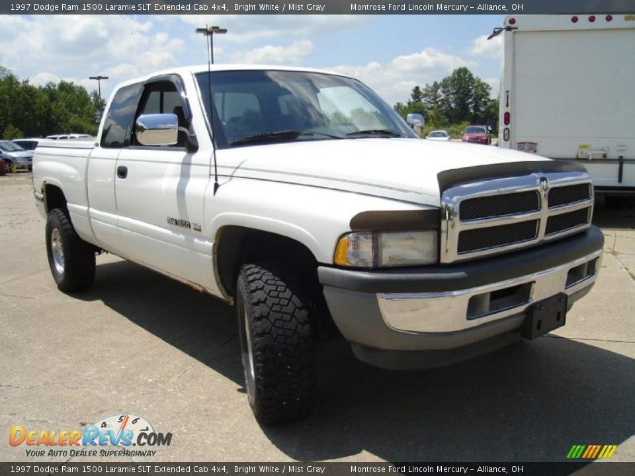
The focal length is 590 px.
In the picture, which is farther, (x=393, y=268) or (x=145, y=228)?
(x=145, y=228)

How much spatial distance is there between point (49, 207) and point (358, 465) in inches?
185

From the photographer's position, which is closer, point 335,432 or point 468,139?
point 335,432

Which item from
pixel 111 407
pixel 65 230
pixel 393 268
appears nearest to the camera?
pixel 393 268

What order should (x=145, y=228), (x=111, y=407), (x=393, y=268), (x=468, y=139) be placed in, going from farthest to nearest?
(x=468, y=139)
(x=145, y=228)
(x=111, y=407)
(x=393, y=268)

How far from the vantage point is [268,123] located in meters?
3.68

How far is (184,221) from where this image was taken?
369 cm

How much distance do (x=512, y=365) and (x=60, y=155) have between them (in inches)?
177

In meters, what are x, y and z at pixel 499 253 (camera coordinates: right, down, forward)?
(0.86, 0.07, 2.78)

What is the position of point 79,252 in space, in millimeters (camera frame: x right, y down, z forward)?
(-2292, 143, 5660)

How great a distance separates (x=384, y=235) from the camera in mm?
2559

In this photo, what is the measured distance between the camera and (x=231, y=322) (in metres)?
4.90

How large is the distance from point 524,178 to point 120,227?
121 inches

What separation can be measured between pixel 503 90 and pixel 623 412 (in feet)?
23.2

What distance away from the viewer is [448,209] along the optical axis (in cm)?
254

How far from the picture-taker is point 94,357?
415 centimetres

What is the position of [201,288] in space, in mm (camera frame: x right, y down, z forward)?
(-749, 326, 3787)

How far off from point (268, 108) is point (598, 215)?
8180 mm

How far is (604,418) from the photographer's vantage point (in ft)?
10.2

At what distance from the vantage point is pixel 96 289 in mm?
6027

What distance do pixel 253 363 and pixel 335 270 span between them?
835 mm

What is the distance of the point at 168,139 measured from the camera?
3816 mm

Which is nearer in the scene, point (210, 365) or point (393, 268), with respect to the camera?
point (393, 268)
